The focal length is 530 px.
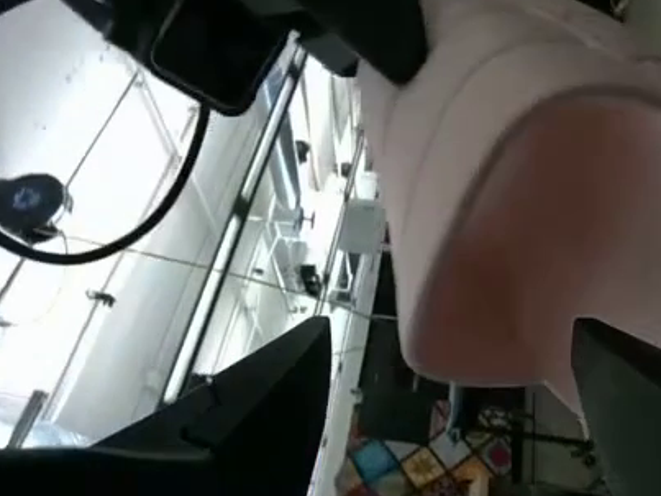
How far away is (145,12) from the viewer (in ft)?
0.616

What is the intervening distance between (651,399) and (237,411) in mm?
58

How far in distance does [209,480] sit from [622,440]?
6.4 cm

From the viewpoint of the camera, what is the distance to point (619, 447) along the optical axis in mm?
81

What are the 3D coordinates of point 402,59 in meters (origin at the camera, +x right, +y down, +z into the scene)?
(0.020, -0.052, 0.144)

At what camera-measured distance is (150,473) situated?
0.046 m

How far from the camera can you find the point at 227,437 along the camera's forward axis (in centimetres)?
6.2

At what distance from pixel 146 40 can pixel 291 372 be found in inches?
5.93

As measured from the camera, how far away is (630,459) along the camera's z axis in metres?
0.077

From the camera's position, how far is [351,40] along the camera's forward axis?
0.491ft

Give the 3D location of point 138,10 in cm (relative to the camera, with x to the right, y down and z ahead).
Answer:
(-6.3, -8.0, 18.8)

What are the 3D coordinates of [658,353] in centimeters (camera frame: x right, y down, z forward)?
(5.3, 1.7, 7.9)

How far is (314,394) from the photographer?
91 millimetres

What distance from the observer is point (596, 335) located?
9.0 cm

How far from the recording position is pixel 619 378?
8.0cm

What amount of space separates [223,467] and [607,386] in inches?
2.50
